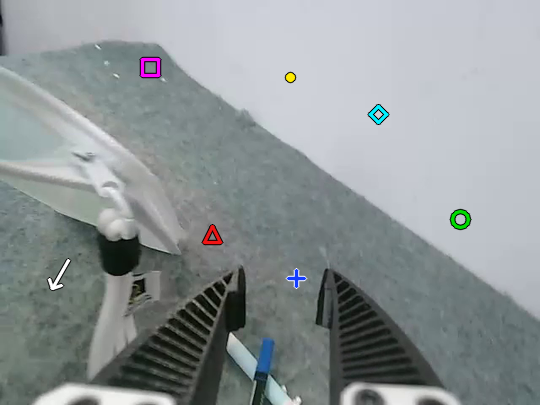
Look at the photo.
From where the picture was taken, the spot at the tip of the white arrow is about 29.5cm away.
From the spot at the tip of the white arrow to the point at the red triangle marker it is 14.1cm.
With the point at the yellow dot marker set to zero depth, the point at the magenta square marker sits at 10.3cm.
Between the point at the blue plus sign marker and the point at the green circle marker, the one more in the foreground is the point at the blue plus sign marker.
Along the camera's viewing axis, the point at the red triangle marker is 37.6cm out.
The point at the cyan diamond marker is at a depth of 42.6cm.
